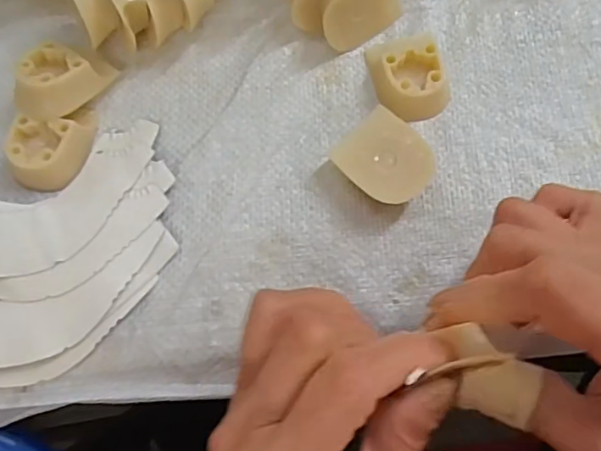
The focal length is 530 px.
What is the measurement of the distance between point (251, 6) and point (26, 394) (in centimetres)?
22.6

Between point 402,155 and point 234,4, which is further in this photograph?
point 234,4

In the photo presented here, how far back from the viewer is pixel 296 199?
27.1 centimetres

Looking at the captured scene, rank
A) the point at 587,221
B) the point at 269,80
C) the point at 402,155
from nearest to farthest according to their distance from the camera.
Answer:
the point at 587,221 → the point at 402,155 → the point at 269,80

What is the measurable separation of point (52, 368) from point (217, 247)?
0.091 m

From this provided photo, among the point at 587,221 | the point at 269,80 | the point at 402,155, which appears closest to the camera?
the point at 587,221

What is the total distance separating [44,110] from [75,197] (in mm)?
47

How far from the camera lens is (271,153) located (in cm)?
27.6

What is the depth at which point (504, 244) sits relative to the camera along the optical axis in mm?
180

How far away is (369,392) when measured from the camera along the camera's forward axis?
160 mm

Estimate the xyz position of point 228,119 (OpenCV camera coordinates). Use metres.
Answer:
(-0.038, -0.057, 0.279)

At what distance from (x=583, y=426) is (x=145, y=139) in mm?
229

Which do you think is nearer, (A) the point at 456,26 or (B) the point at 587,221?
(B) the point at 587,221

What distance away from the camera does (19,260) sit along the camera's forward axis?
26.4cm

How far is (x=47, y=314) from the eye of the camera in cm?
26.0

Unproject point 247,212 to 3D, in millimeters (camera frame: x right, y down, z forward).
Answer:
(-26, -8, 271)

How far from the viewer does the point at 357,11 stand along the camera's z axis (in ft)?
0.877

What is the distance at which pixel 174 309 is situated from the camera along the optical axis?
0.264 m

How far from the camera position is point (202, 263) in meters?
0.267

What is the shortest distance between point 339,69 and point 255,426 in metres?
0.186

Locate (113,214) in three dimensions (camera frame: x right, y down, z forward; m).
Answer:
(-0.091, -0.006, 0.268)

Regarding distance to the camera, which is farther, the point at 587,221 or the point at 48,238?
the point at 48,238

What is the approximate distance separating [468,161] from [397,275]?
7.0 cm
